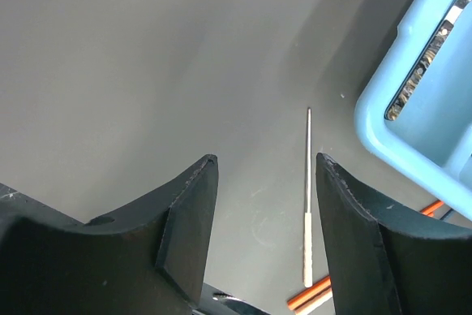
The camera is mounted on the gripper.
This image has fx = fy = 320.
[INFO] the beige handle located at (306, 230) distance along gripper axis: 4.1 centimetres
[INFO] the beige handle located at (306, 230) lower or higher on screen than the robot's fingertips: lower
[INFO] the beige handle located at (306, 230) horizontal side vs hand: right
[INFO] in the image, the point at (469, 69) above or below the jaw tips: above
